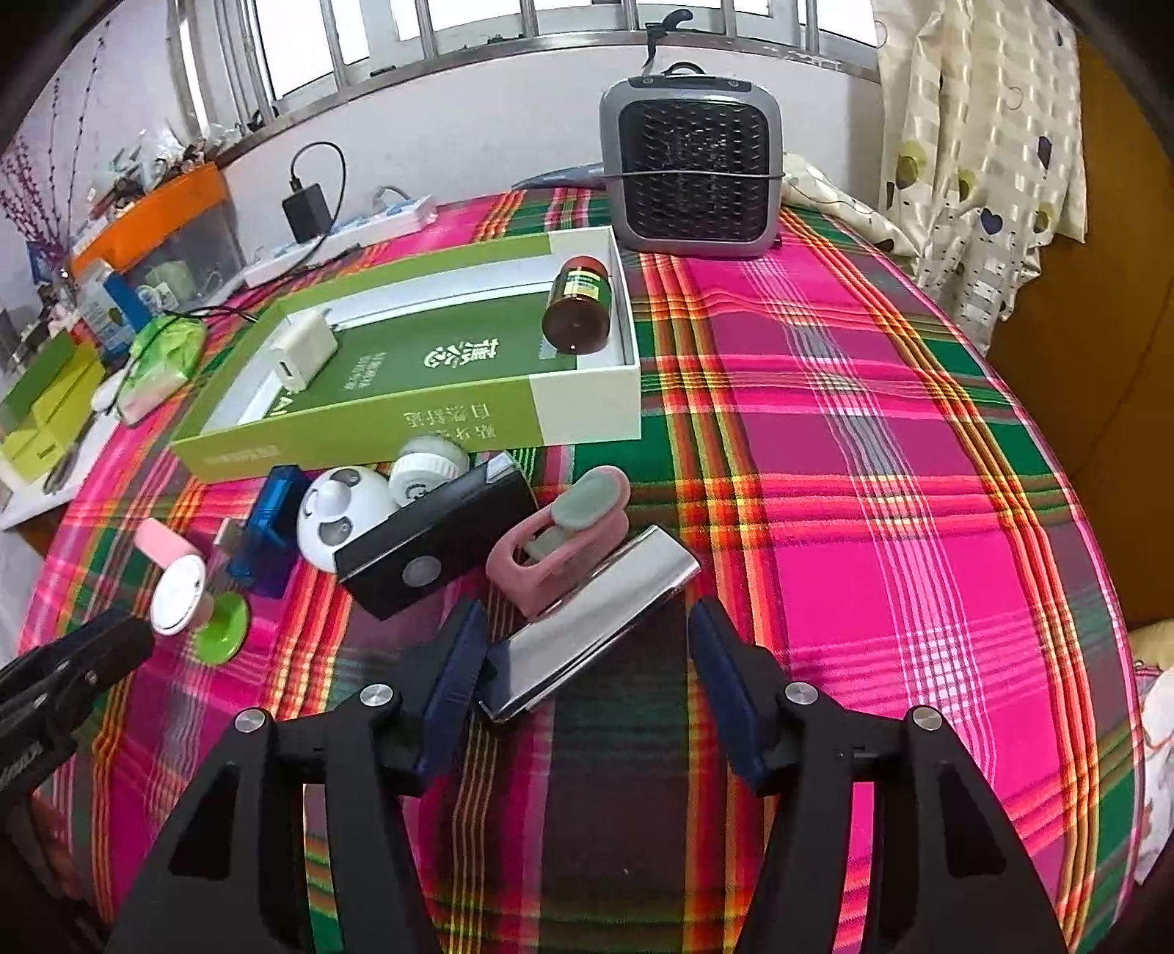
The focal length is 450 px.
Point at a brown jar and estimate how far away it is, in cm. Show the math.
Position in the image: (580, 305)
Endpoints: (549, 298), (611, 314)
Size in the image = √((611 - 549)² + (314 - 298)²) = 64 px
Actual size ≈ 2.8 cm
Distance from the camera = focal length × actual size / size in the image = 450 × 2.8 / 64 = 19.7 cm
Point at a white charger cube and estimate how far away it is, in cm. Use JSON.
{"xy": [301, 353], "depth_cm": 21.4}
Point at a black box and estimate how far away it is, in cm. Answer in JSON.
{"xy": [441, 544], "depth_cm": 13.0}
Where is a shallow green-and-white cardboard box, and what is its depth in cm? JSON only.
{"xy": [588, 412], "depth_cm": 16.0}
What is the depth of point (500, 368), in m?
0.208
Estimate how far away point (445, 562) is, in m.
0.134
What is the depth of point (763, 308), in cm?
22.6
